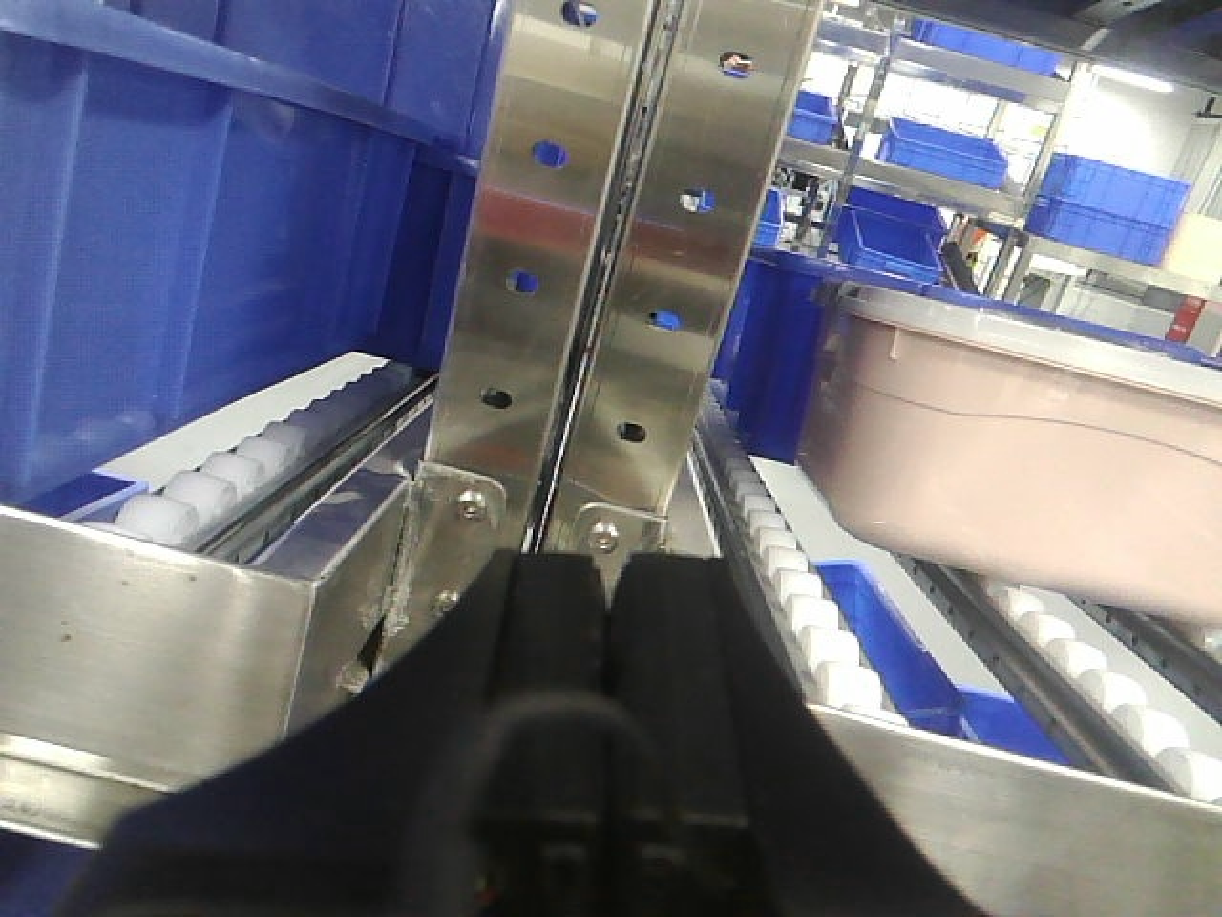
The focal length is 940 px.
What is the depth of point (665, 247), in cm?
36.7
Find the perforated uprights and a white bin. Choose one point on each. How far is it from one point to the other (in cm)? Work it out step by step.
Perforated uprights: at (573, 289), depth ≈ 36.9 cm
White bin: at (1030, 442), depth ≈ 53.2 cm
Offset across the image ≈ 26.3 cm
Depth offset = 53.2 − 36.9 = 16.3 cm
Distance = √(offset across the image² + depth offset²) = √(26.3² + 16.3²) = 30.9 cm
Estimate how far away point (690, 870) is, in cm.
6.7
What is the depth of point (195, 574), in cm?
26.8
